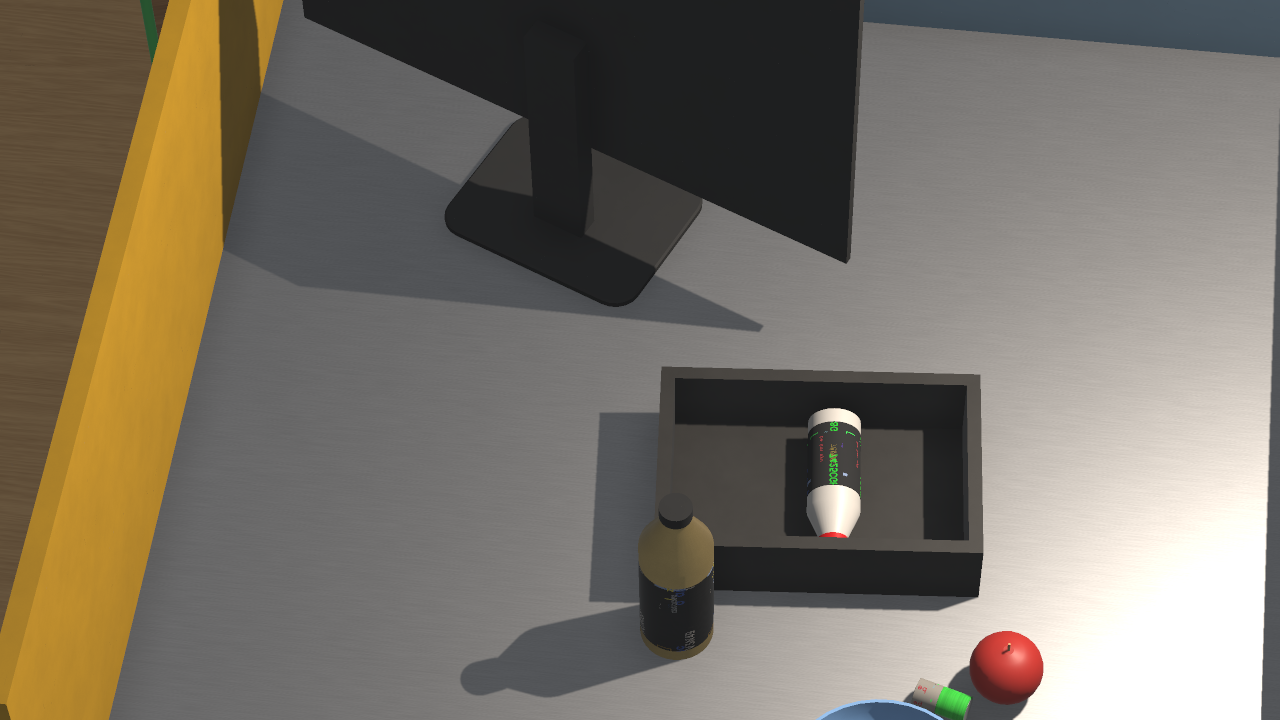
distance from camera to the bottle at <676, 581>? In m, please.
3.27 metres.
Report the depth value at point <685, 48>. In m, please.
3.37 metres.
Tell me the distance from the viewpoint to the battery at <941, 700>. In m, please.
3.32 metres.
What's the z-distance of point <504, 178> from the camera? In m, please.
3.69 metres.
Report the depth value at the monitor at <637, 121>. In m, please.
3.50 metres.
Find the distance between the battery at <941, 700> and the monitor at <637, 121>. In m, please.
0.63 metres.
